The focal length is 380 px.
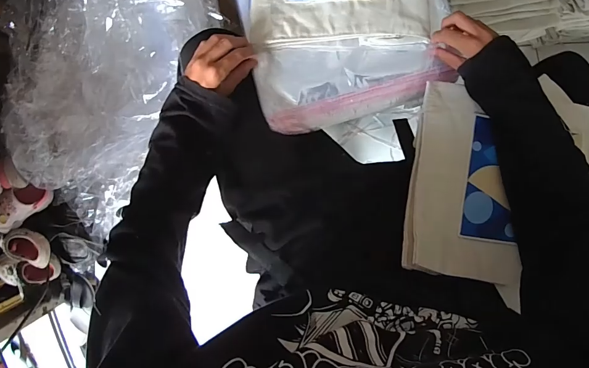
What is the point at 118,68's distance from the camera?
2.311ft

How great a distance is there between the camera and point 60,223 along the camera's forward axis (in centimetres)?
93.4

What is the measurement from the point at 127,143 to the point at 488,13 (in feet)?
2.556

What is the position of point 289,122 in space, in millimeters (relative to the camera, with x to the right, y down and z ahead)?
(-7, -82, 502)

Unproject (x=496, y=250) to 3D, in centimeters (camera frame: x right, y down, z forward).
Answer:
(24.0, 8.8, 40.7)

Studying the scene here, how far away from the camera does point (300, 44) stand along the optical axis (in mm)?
499

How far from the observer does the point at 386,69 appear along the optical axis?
1.650 ft

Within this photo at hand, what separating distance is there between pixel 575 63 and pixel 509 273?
1.085ft

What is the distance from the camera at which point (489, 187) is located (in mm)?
413

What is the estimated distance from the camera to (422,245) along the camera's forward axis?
38.4cm

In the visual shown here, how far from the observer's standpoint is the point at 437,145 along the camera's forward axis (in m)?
0.434

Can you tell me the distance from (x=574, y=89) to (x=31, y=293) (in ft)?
4.706

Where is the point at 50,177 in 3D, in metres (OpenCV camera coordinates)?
(-0.585, 0.006, 0.773)

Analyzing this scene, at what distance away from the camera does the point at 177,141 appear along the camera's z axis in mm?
446

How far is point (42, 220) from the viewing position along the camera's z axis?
35.72 inches
